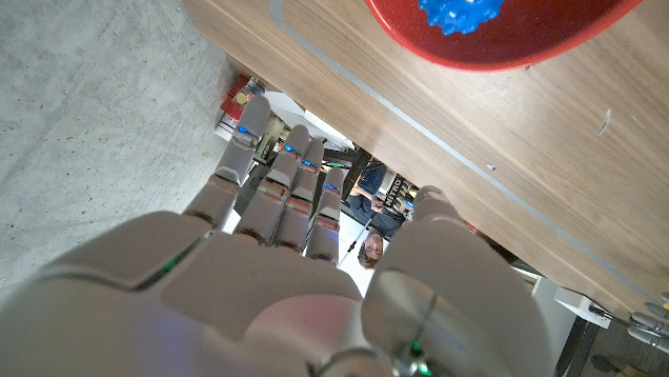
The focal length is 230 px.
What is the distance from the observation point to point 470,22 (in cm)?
16.3

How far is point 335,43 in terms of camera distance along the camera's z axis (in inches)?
13.44

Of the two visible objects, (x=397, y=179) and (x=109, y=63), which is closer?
(x=109, y=63)

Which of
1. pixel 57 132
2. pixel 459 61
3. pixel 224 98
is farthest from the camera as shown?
pixel 224 98

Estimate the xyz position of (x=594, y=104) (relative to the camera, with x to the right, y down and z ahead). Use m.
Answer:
(0.242, -0.072, 0.226)

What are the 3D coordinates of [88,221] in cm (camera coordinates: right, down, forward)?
(-60.8, 7.6, 56.0)

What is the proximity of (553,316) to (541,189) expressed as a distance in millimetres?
1916

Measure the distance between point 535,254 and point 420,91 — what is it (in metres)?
0.609

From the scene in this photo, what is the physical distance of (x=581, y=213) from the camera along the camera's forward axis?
1.245 ft

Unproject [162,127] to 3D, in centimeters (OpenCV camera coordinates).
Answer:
(-48.7, -15.7, 65.0)

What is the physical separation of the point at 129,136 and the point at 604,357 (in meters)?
2.610

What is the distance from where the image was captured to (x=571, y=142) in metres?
0.275

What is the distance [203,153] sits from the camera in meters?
1.011

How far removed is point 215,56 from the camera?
717 millimetres

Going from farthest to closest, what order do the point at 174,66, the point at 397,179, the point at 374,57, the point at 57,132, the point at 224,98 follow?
1. the point at 224,98
2. the point at 397,179
3. the point at 174,66
4. the point at 57,132
5. the point at 374,57

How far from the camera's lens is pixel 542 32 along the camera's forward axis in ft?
0.525

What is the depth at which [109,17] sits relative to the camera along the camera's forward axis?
0.375 m

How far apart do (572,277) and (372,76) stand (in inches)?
30.38

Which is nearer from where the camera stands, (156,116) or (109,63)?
(109,63)

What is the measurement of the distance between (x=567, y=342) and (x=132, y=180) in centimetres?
261.1

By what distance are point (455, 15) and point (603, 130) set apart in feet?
0.689

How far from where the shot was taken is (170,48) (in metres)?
0.530

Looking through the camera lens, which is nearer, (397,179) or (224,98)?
(397,179)
